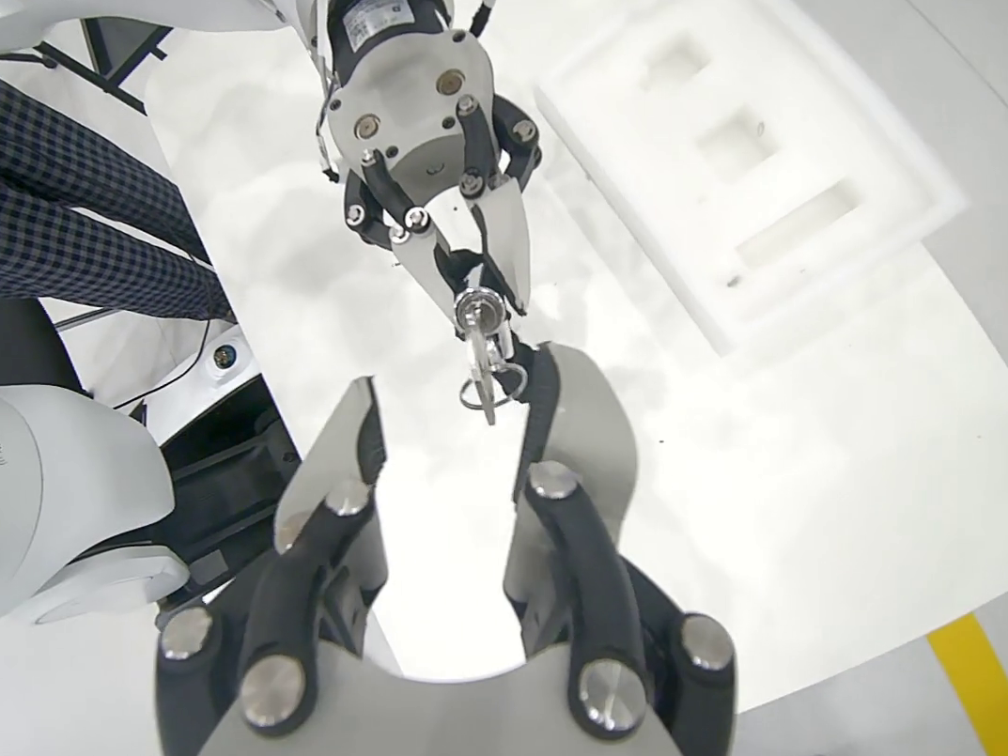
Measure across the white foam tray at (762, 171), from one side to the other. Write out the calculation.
Real size ≈ 21.4 cm
Edges: (630, 229), (854, 63)
Size in pixels = √((854 - 630)² + (229 - 63)²) = 279 px
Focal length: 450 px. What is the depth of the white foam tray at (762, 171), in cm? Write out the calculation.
Depth = focal length × real size / size in pixels = 450 × 21.4 / 279 = 34.5 cm
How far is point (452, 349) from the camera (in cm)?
46.2
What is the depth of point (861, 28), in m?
0.852
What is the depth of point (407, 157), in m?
0.186
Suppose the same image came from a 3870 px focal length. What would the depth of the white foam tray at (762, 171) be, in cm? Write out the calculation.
Depth = focal length × real size / size in pixels = 3870 × 21.4 / 279 = 296.8 cm
